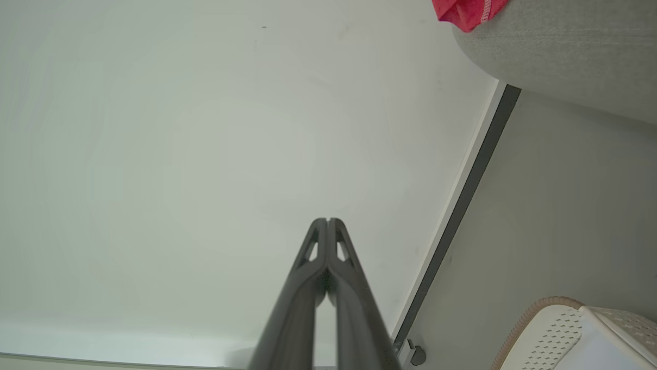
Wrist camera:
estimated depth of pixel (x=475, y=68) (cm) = 60
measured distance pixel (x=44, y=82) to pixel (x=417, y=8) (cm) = 80
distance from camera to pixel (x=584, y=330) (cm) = 37
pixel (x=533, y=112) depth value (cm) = 58
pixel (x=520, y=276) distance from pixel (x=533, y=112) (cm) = 36
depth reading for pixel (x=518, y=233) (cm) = 58
